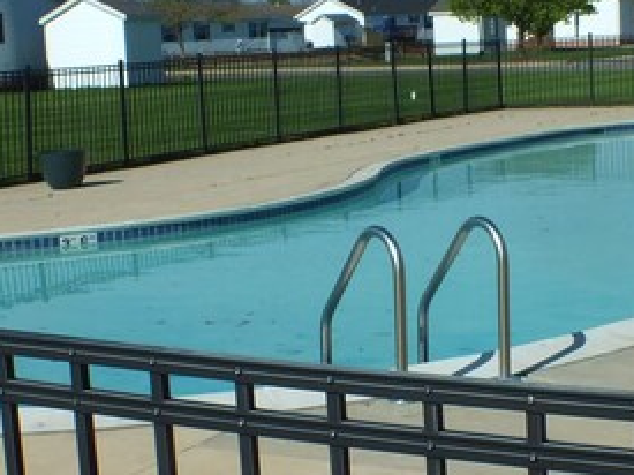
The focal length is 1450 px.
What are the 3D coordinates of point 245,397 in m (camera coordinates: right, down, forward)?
(-0.14, 0.33, 2.96)

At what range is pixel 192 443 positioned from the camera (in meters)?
7.35

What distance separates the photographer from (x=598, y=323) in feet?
39.4

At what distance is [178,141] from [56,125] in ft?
18.1

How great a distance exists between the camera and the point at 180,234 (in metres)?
16.7

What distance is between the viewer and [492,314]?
41.1 ft

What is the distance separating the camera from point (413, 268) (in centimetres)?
1492

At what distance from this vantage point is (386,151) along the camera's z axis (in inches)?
979

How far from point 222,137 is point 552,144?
6426mm

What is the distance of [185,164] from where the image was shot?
2366 centimetres

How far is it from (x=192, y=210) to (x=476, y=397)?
14940 mm

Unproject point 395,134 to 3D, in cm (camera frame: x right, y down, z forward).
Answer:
(153, -200, 2815)

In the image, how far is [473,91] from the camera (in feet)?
129

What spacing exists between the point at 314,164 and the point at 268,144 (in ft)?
12.3

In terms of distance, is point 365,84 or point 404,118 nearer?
point 404,118

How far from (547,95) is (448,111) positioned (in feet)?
18.5

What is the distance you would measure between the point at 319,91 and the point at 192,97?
14.9ft

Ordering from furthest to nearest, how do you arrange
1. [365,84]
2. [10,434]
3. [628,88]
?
1. [365,84]
2. [628,88]
3. [10,434]

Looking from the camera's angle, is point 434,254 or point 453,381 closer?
point 453,381

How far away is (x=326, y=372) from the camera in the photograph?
113 inches

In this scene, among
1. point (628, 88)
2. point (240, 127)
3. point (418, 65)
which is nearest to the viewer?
point (240, 127)

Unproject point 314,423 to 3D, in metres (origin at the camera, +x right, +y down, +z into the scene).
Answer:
(0.00, 0.38, 2.94)

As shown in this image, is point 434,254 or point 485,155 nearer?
point 434,254
